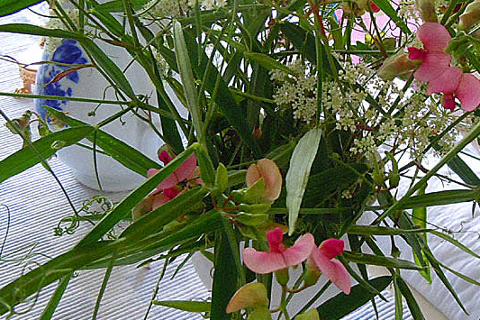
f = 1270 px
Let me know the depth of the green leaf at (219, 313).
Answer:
607 mm
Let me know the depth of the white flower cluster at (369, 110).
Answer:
617 mm
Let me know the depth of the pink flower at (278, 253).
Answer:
565 mm
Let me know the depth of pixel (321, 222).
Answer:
662 mm
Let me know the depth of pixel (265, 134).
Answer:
686 mm
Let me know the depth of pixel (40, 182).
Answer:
963 mm
